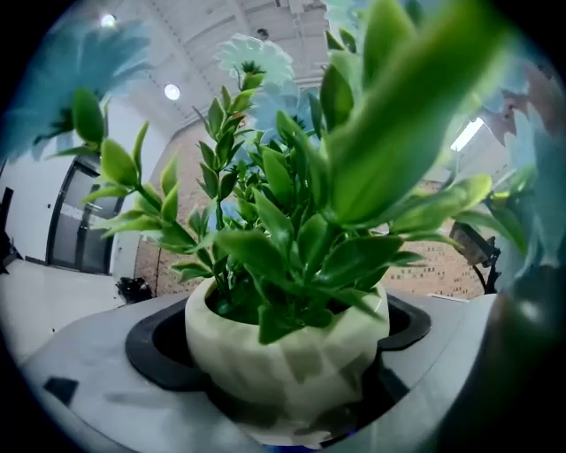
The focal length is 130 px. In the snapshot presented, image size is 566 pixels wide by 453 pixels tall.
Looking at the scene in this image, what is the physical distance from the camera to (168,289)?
1.786 meters

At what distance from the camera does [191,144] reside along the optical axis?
9.338 ft

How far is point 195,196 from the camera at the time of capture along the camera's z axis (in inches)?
86.09
